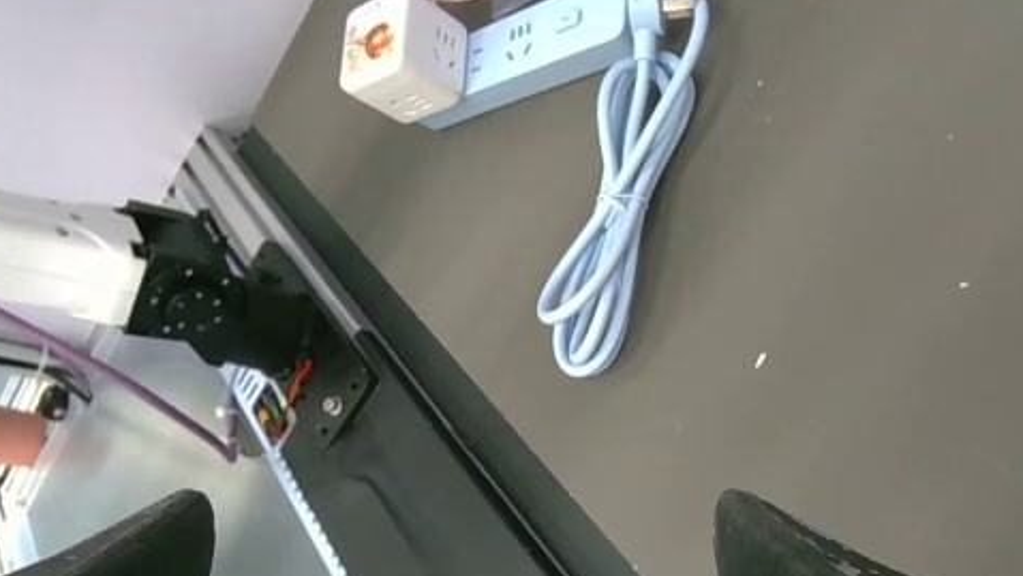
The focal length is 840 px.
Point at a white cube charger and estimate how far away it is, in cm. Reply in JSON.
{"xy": [405, 48], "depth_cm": 48.6}
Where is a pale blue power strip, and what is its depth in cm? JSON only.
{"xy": [566, 37], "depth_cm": 47.7}
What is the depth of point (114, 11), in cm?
71.5
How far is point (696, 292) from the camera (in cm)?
42.3
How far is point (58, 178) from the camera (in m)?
0.776
